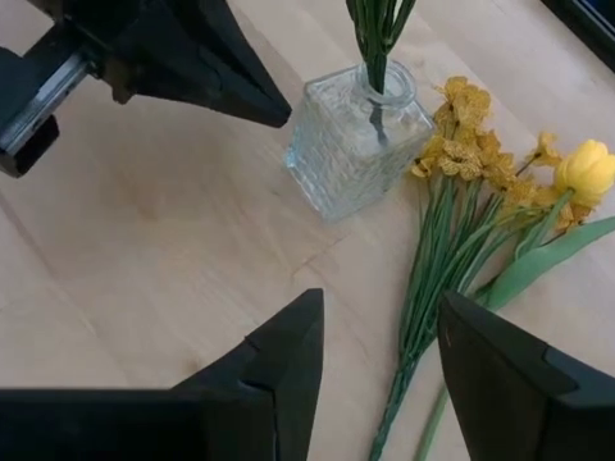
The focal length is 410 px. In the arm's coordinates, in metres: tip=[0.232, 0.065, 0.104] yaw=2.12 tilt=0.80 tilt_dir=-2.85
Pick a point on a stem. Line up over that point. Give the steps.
Stem: pixel (426, 442)
Spot straight below the gripper: (305, 356)
Gap right in the image ≈ 0.069 m
Gap up in the image ≈ -0.043 m
Image right, in the arm's axes = (cos(yaw), sin(yaw)) = (cos(2.12), sin(2.12)) = (-0.522, 0.853)
Image up, in the arm's axes = (-sin(yaw), cos(yaw)) = (-0.853, -0.522)
Move = gap right × image right + gap up × image up = 0.069 × (-0.522, 0.853) + (-0.043) × (-0.853, -0.522) = (0.001, 0.081) m
Goal = tip + move = (0.232, 0.065) + (0.001, 0.081) = (0.233, 0.146) m
Length of the move = √(0.001² + 0.081²) = 0.081 m
Lined up before moving (within 0.02 m)? 0.081 ≥ 0.02, so no
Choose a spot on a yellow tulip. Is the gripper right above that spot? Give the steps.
Yellow tulip: pixel (588, 170)
Spot straight below the gripper: (305, 356)
Gap right in the image ≈ 0.187 m
Gap up in the image ≈ 0.124 m
Image right, in the arm's axes = (cos(yaw), sin(yaw)) = (cos(2.12), sin(2.12)) = (-0.522, 0.853)
Image up, in the arm's axes = (-sin(yaw), cos(yaw)) = (-0.853, -0.522)
Move = gap right × image right + gap up × image up = 0.187 × (-0.522, 0.853) + 0.124 × (-0.853, -0.522) = (-0.203, 0.095) m
Goal = tip + move = (0.232, 0.065) + (-0.203, 0.095) = (0.029, 0.160) m
Length of the move = √((-0.203)² + 0.095²) = 0.224 m
Lined up (within 0.02 m)? 0.224 ≥ 0.02, so no
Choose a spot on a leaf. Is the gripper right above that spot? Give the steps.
Leaf: pixel (540, 260)
Spot straight below the gripper: (305, 356)
Gap right in the image ≈ 0.143 m
Gap up in the image ≈ 0.059 m
Image right, in the arm's axes = (cos(yaw), sin(yaw)) = (cos(2.12), sin(2.12)) = (-0.522, 0.853)
Image up, in the arm's axes = (-sin(yaw), cos(yaw)) = (-0.853, -0.522)
Move = gap right × image right + gap up × image up = 0.143 × (-0.522, 0.853) + 0.059 × (-0.853, -0.522) = (-0.125, 0.091) m
Goal = tip + move = (0.232, 0.065) + (-0.125, 0.091) = (0.107, 0.156) m
Length of the move = √((-0.125)² + 0.091²) = 0.155 m
Lined up (within 0.02 m)? 0.155 ≥ 0.02, so no
